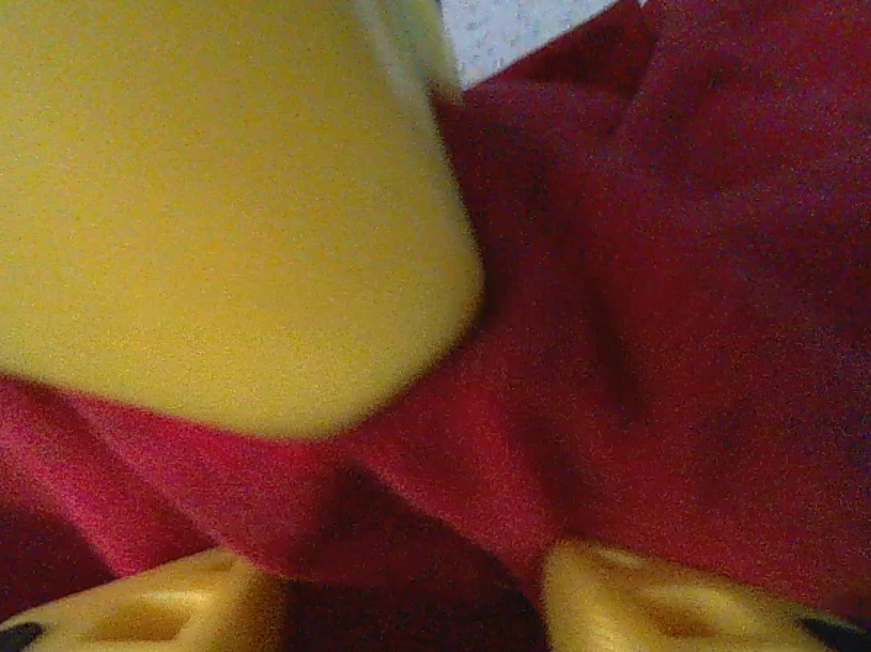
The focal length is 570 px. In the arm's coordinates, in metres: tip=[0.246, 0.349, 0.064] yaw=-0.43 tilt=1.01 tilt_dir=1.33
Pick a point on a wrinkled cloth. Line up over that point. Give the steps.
Wrinkled cloth: pixel (655, 390)
Spot straight below the gripper: (414, 563)
Error right in the picture ≈ 0.041 m
Error up in the picture ≈ 0.022 m
Picture right, in the arm's axes = (cos(yaw), sin(yaw)) = (cos(-0.43), sin(-0.43)) = (0.909, -0.417)
Picture up, in the arm's axes = (-sin(yaw), cos(yaw)) = (0.417, 0.909)
Move = error right × picture right + error up × picture up = 0.041 × (0.909, -0.417) + 0.022 × (0.417, 0.909) = (0.046, 0.003) m
Target = tip + move = (0.246, 0.349) + (0.046, 0.003) = (0.292, 0.352) m
Length of the move = √(0.046² + 0.003²) = 0.046 m
Lined up to begin with (within 0.02 m)? 0.046 ≥ 0.02, so no
